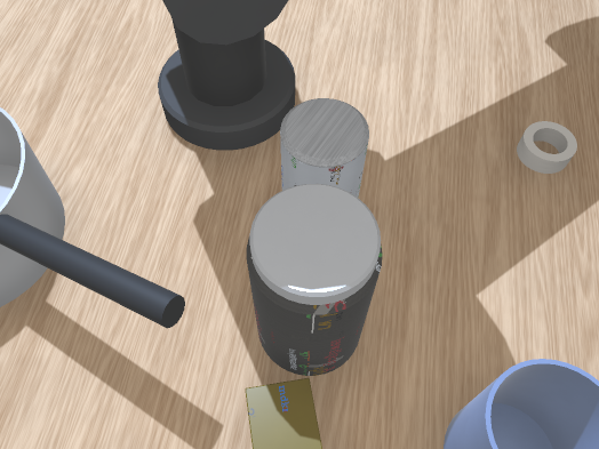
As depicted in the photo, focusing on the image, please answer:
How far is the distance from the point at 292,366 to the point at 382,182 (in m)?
0.207

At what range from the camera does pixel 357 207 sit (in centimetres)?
33.7

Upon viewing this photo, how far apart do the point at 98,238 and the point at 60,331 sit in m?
0.091

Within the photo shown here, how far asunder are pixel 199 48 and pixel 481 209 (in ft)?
0.963

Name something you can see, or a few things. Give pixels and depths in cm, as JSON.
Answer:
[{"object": "jar", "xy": [312, 275], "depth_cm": 31.2}, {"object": "box", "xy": [285, 432], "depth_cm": 38.4}, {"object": "mug", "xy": [542, 441], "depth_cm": 40.8}, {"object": "can", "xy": [324, 145], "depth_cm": 40.0}]

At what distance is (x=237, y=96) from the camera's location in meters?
0.528

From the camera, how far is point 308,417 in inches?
15.35

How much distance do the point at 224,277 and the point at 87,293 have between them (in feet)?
0.389

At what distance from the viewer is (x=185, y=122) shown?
52.8 cm

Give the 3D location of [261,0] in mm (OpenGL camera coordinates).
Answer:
(-30, 174, -431)

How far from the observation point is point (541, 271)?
0.485 meters

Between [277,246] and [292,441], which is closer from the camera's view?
[277,246]

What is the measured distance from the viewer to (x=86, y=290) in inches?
18.54

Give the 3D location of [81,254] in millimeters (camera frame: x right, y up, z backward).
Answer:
(-146, -20, -366)

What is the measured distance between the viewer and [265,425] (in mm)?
387

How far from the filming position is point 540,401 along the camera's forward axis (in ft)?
1.282

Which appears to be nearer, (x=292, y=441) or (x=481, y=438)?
(x=481, y=438)
